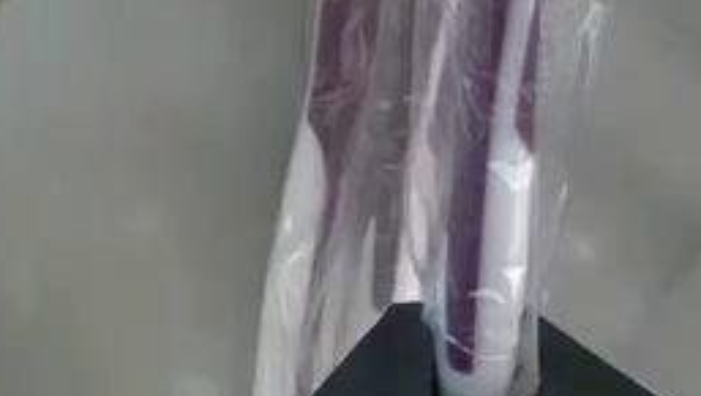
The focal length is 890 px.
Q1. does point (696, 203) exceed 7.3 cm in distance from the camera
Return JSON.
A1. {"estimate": true}

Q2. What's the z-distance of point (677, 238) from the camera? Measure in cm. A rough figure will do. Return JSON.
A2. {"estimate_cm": 16}

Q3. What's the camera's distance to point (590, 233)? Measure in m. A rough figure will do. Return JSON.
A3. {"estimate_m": 0.16}

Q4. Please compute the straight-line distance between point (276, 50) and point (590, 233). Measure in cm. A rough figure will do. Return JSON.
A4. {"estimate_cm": 6}

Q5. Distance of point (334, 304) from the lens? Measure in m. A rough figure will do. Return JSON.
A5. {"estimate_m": 0.13}

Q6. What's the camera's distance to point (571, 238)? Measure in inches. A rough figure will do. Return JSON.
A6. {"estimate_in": 6}

